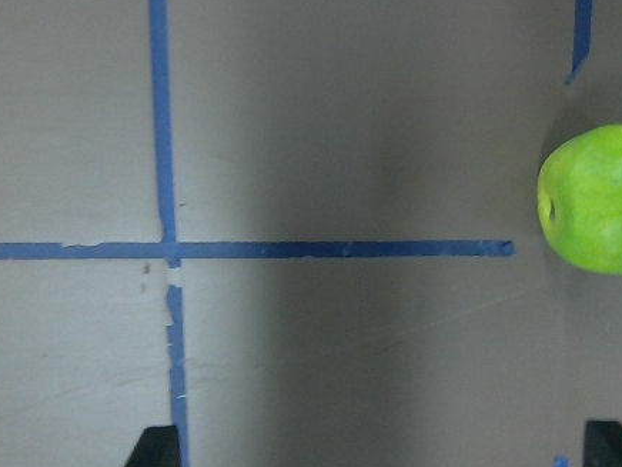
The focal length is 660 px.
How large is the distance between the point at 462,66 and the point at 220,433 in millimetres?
266

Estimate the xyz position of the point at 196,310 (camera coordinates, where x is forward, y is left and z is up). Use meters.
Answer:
(0.403, 0.069, -0.046)

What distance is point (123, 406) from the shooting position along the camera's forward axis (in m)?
0.414

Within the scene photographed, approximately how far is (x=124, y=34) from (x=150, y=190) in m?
0.090

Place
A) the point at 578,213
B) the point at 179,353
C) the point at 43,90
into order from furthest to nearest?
the point at 179,353 → the point at 43,90 → the point at 578,213

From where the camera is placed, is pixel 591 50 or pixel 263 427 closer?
pixel 591 50

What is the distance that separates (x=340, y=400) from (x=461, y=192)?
5.83 inches

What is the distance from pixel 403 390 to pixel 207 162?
0.184m

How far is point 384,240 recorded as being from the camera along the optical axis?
39.6cm

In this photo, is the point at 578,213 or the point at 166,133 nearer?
the point at 578,213

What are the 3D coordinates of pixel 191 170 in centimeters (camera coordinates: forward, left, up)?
(38.7, 7.0, 3.7)

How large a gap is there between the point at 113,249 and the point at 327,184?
13.2 cm

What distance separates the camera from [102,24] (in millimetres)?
371

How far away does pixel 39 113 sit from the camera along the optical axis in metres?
0.380

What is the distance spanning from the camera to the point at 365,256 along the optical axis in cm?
39.8

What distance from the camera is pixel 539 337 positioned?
0.409m

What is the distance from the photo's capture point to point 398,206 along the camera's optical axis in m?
0.392

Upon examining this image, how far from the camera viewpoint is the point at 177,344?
0.407 meters

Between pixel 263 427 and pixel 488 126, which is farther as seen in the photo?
pixel 263 427

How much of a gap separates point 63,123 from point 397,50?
0.196 m

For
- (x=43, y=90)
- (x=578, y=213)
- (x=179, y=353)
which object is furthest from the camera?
(x=179, y=353)

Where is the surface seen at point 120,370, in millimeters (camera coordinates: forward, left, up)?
(409, 116, -83)

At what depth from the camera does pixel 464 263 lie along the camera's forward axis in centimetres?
40.0
